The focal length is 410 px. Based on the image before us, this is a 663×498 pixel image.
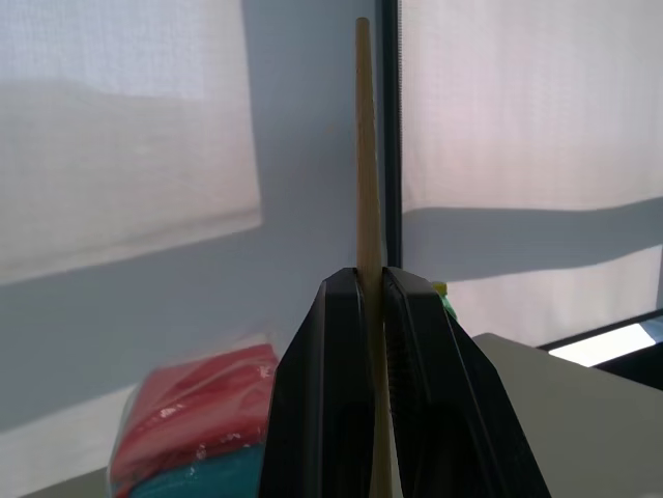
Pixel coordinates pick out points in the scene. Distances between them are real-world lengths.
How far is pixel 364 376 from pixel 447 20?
988mm

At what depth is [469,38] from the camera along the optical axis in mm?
910

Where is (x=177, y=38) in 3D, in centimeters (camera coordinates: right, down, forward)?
(-24.7, -34.0, 65.9)

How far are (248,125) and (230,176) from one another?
3.89 inches

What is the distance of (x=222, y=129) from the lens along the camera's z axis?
723mm

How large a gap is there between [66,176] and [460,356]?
0.710m

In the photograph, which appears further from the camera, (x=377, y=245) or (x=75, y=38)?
(x=75, y=38)

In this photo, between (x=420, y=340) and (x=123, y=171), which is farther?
(x=123, y=171)

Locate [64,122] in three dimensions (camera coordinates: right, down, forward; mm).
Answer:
(-398, -190, 611)

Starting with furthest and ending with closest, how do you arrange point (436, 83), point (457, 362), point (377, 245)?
point (436, 83)
point (377, 245)
point (457, 362)

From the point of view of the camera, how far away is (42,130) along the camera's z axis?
600 mm

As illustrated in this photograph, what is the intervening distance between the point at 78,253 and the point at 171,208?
0.159 metres

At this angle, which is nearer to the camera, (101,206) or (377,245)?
(377,245)

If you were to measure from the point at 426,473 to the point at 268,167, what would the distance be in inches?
29.26

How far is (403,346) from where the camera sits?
2.76 inches

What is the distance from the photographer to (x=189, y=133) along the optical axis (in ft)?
2.290

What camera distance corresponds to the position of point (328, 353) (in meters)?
0.065

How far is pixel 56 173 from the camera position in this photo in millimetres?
615

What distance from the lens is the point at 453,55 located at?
901 millimetres

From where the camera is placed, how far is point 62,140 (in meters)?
0.613

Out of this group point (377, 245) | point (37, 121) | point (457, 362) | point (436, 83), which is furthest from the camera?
point (436, 83)

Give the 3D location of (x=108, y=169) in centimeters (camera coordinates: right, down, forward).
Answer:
(-35.2, -12.6, 64.7)
